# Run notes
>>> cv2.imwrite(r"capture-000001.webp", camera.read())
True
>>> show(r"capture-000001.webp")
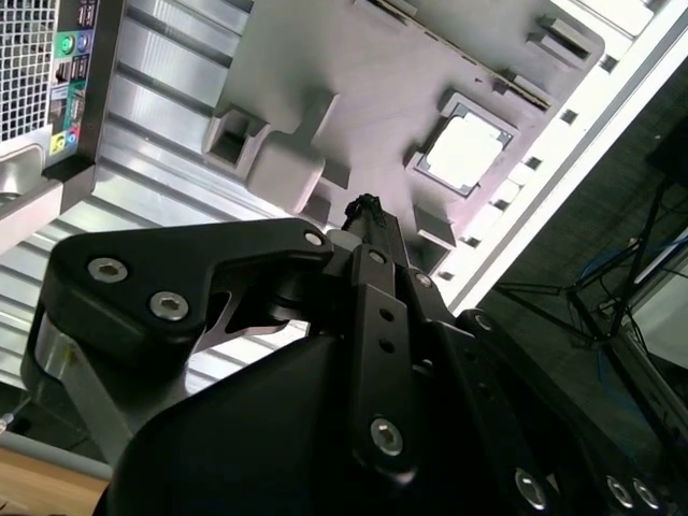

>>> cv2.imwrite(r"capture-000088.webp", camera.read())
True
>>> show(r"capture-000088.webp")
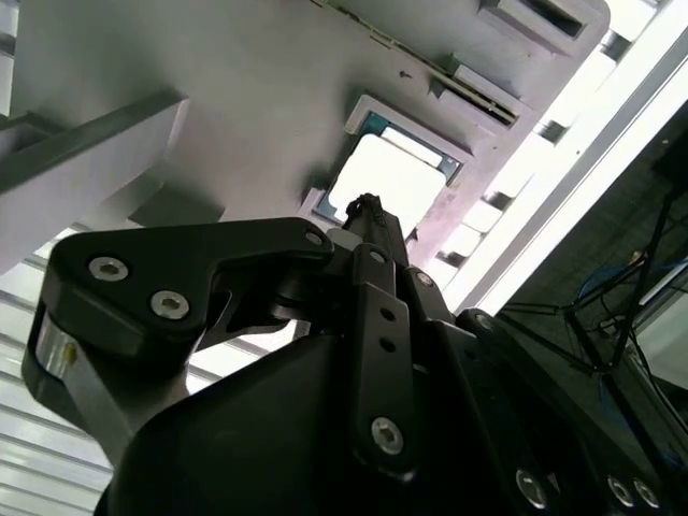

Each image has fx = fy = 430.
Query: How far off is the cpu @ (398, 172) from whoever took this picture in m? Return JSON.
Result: {"value_m": 0.188}
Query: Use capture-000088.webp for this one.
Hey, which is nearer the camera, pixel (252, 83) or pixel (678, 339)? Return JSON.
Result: {"value": "pixel (252, 83)"}
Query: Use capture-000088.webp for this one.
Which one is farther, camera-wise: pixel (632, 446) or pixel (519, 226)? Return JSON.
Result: {"value": "pixel (632, 446)"}
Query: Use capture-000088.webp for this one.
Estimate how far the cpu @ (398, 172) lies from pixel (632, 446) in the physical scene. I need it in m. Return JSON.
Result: {"value_m": 1.902}
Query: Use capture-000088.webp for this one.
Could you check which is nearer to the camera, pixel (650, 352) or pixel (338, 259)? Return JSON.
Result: {"value": "pixel (338, 259)"}
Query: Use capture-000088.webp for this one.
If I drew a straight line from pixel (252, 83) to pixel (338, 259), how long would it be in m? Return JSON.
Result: {"value_m": 0.108}
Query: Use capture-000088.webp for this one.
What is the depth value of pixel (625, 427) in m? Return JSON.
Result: {"value_m": 1.521}
